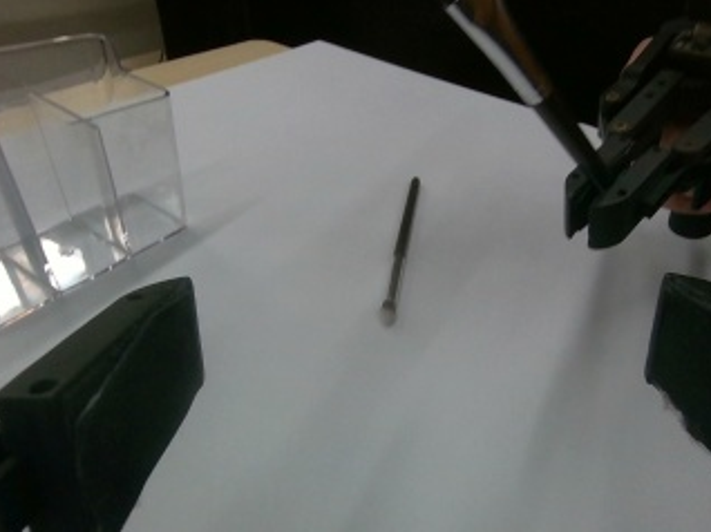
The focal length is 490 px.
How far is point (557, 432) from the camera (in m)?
0.223
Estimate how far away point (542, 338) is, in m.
0.268
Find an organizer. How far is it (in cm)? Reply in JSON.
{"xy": [41, 175], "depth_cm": 21.0}
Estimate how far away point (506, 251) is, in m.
0.325
